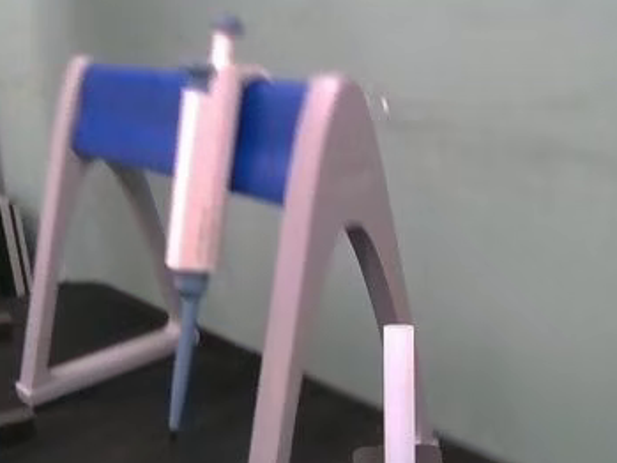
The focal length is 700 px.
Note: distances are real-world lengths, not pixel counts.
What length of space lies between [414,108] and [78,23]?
750mm

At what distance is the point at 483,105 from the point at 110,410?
0.462 m

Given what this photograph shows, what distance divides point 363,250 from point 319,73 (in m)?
0.506

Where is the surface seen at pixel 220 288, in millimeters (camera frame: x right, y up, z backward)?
(-139, -91, -1126)

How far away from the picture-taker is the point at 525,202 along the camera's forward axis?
710mm

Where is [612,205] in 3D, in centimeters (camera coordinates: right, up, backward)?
(28.9, 2.5, -64.3)

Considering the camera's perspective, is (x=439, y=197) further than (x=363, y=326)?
No

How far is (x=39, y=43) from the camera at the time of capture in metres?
1.384

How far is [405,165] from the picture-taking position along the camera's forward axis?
81.0 cm

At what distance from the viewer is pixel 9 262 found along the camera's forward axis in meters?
1.635

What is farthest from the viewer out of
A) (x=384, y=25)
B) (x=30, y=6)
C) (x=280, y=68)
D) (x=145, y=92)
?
(x=30, y=6)

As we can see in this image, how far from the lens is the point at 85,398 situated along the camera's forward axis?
1.948 ft

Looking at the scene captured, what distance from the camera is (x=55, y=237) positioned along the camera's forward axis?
22.12 inches

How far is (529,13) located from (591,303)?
0.294 metres

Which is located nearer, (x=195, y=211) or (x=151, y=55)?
(x=195, y=211)

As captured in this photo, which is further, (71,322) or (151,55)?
(151,55)

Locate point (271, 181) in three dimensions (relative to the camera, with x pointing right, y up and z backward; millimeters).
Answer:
(-20, 29, -394)

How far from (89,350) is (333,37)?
45.2 centimetres

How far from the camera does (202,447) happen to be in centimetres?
51.9

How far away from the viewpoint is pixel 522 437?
0.789 m

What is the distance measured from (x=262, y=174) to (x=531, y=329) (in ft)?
1.502

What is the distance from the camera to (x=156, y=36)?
1.099 meters

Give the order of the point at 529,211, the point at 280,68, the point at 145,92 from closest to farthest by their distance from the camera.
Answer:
the point at 145,92 < the point at 529,211 < the point at 280,68
